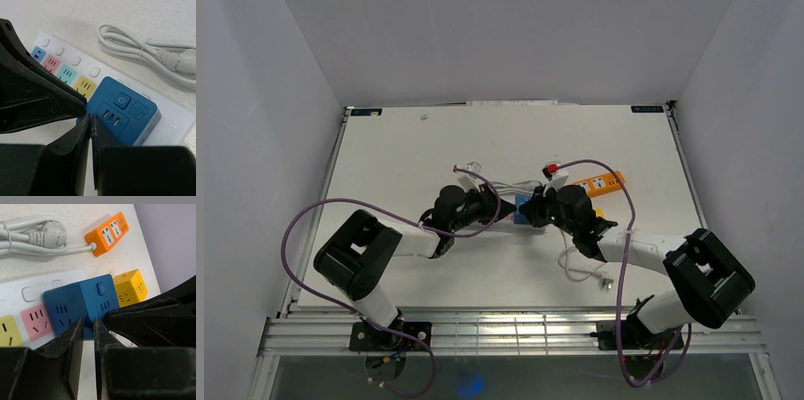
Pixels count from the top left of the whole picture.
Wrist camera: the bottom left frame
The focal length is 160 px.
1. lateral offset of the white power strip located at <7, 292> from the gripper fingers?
left: 7.9 centimetres
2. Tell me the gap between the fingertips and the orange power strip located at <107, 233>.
around 23.7 centimetres
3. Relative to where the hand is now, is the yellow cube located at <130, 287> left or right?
right
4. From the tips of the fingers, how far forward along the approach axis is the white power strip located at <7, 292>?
around 2.4 centimetres
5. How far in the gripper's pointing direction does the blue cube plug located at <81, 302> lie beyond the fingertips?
around 1.5 centimetres
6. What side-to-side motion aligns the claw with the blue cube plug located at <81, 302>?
left: 0.7 centimetres
